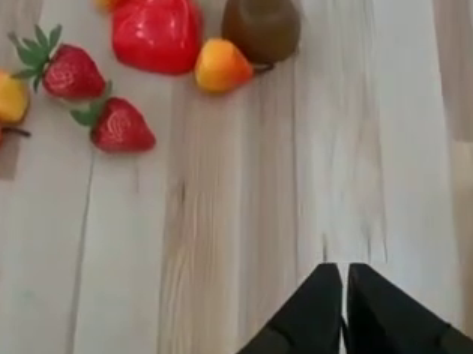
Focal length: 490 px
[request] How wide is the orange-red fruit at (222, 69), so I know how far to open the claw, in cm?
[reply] Approximately 3.4 centimetres.
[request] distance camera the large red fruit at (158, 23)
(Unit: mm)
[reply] It's about 294 millimetres away.
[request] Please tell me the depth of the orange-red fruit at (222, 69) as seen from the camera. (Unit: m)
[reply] About 0.288 metres from the camera.
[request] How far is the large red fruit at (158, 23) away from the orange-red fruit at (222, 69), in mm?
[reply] About 50 millimetres apart.
